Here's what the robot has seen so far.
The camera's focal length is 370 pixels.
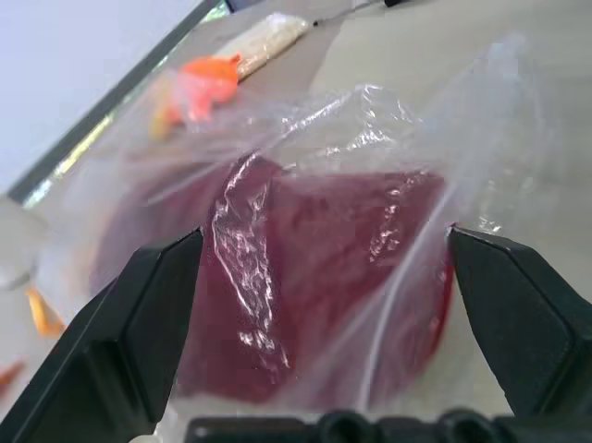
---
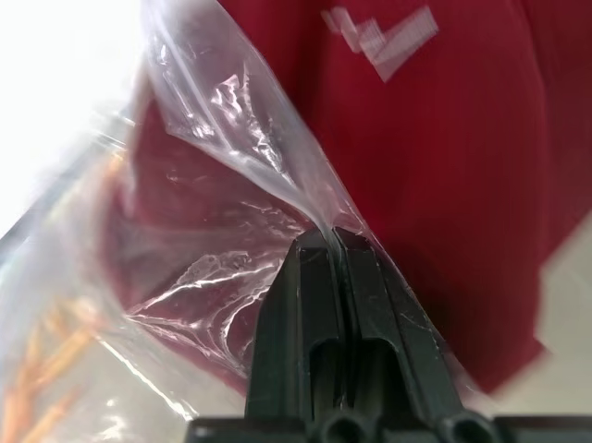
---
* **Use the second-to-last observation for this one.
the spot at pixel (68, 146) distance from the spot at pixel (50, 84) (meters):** 0.111
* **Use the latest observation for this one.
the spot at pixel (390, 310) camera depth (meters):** 0.066
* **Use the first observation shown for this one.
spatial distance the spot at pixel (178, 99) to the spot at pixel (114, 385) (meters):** 0.343
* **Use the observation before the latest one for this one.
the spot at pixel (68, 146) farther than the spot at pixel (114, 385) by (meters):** 0.611
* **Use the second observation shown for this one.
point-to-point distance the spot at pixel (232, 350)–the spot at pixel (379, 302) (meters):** 0.061
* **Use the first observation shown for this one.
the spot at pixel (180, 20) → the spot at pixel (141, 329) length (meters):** 0.953
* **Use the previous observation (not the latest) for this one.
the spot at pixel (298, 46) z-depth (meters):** 0.402
